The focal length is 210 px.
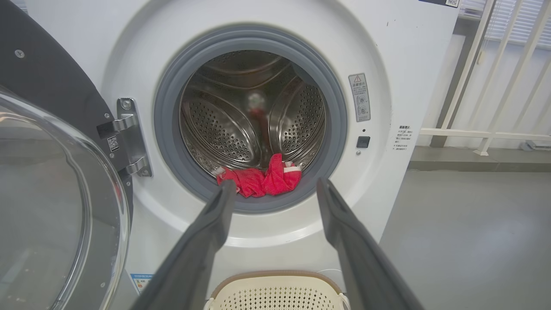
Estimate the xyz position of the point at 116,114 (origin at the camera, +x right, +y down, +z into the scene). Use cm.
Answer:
(-23.9, -5.4, 31.0)

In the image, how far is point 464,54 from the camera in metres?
1.161

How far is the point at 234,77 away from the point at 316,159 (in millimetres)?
357

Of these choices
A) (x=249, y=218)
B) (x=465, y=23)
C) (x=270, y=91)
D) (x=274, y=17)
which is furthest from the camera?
(x=465, y=23)

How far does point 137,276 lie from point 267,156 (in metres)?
0.481

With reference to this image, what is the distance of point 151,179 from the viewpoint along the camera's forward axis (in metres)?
0.371

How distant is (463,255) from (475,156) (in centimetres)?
95.3

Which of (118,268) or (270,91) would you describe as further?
(270,91)

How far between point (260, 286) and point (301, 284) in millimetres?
94

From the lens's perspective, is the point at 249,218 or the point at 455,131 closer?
the point at 249,218

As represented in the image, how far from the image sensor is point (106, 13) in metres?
0.250

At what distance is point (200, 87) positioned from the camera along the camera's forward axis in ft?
2.022

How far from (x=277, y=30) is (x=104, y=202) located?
0.298 metres

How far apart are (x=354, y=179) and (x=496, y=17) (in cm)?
140.6

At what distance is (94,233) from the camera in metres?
0.236

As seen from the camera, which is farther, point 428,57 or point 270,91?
point 270,91

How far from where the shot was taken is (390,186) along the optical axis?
403 mm

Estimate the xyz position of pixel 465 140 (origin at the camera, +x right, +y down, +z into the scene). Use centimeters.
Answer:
(132.0, -6.6, 141.7)

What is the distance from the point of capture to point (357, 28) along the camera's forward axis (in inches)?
11.38

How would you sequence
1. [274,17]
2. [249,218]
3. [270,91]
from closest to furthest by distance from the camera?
[274,17] → [249,218] → [270,91]

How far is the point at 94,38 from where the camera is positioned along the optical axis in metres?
0.260

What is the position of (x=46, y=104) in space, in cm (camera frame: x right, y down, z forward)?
(-22.0, -4.4, 18.9)

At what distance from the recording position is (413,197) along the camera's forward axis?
3.292 feet
